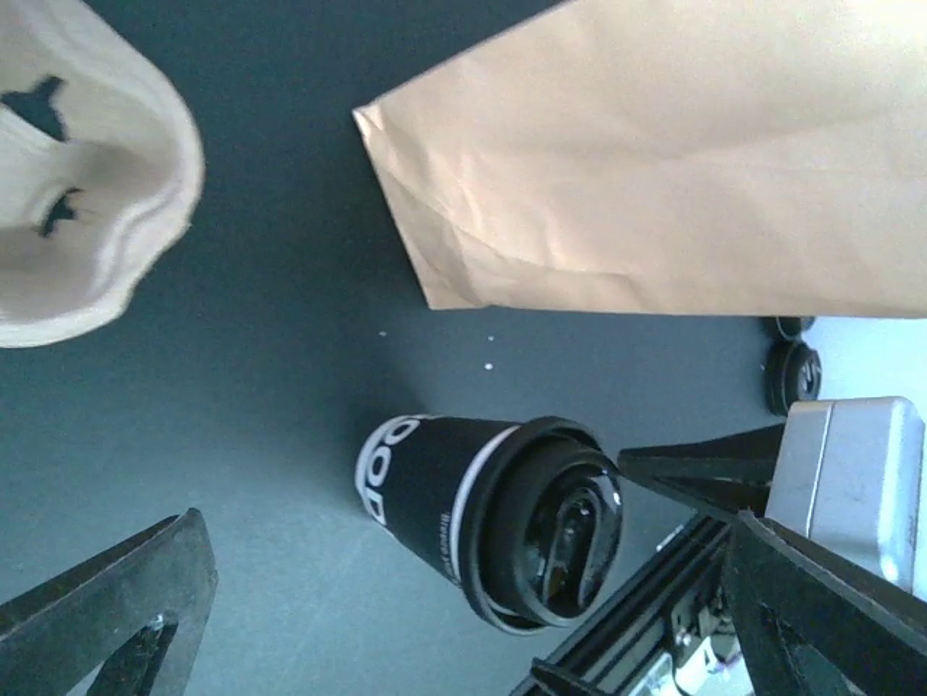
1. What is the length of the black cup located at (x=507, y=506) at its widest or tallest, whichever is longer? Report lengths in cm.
11.2 cm.
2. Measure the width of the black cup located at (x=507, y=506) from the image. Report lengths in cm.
7.8 cm.
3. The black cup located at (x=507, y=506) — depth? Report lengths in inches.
8.3 in.
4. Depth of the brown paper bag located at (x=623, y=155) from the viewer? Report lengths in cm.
19.7 cm.
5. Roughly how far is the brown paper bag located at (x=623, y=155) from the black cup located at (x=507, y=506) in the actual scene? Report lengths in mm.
132 mm.
